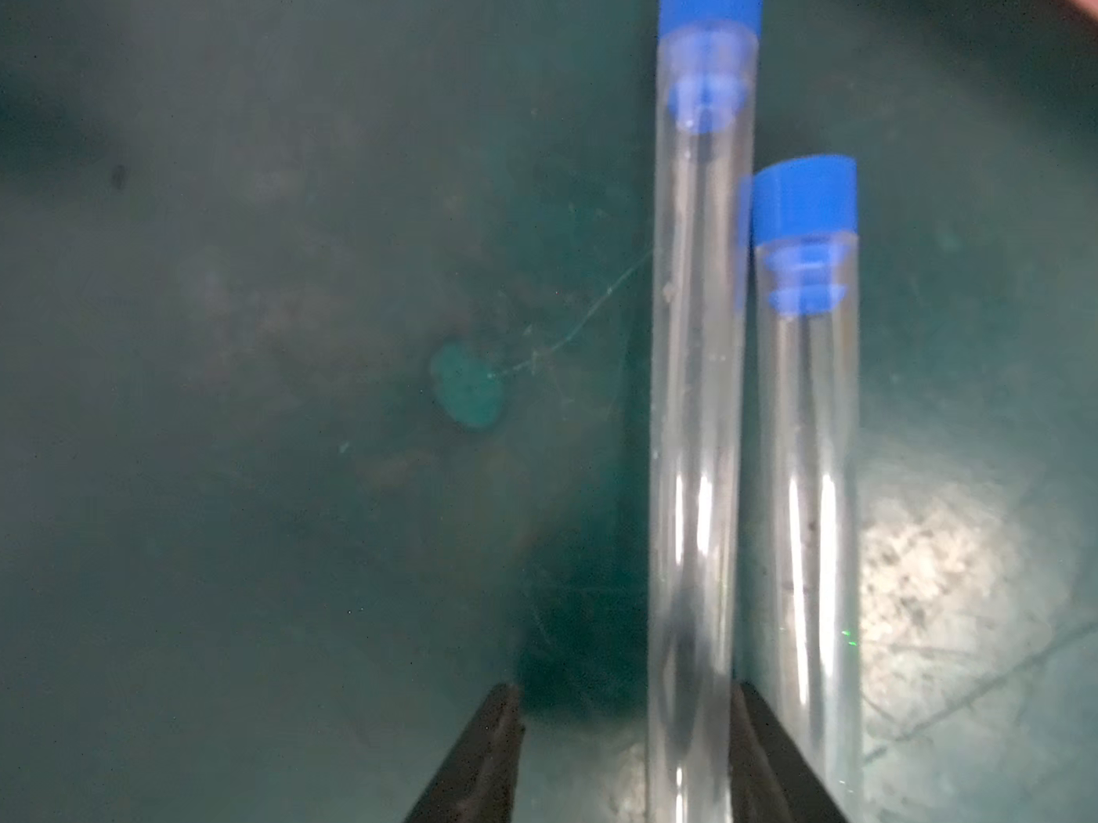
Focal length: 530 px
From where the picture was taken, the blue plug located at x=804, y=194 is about 3.1 in away.
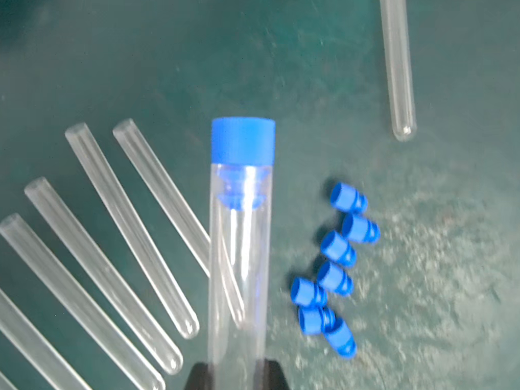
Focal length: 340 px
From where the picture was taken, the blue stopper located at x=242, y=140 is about 3.2 in away.
